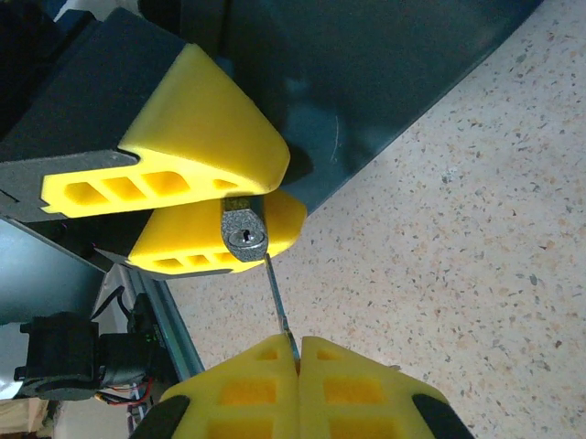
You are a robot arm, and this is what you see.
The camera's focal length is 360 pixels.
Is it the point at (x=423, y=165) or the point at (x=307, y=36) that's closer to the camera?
the point at (x=307, y=36)

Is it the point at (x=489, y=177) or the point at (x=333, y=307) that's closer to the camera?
the point at (x=489, y=177)

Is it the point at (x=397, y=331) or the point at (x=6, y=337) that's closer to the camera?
the point at (x=397, y=331)

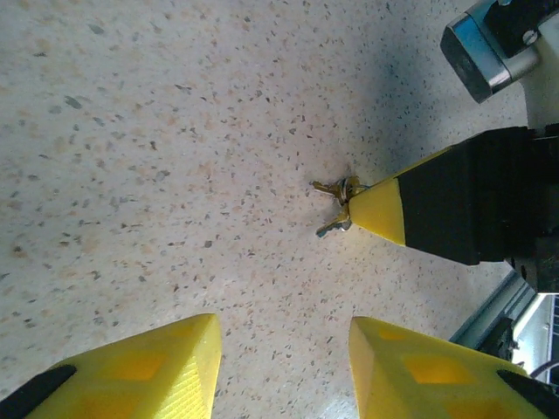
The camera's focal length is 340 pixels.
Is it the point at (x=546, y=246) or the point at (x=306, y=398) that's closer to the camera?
the point at (x=546, y=246)

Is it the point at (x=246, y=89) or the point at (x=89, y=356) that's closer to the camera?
the point at (x=89, y=356)

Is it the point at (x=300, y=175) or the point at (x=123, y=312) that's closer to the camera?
the point at (x=123, y=312)

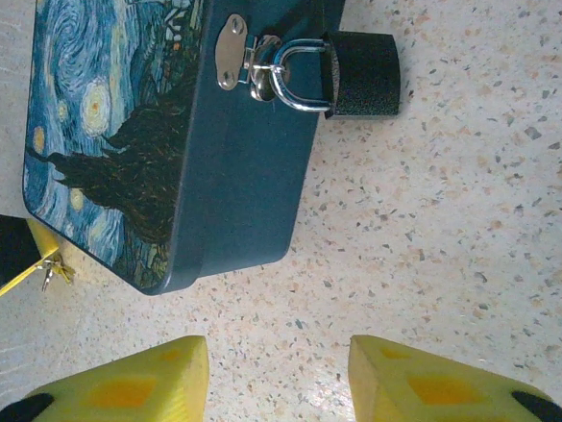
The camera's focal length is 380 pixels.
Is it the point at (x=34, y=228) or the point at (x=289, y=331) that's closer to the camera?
the point at (x=289, y=331)

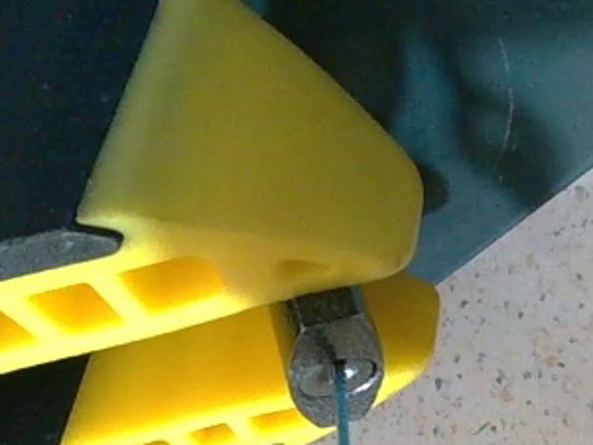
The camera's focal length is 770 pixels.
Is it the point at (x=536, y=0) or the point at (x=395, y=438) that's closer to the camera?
the point at (x=536, y=0)

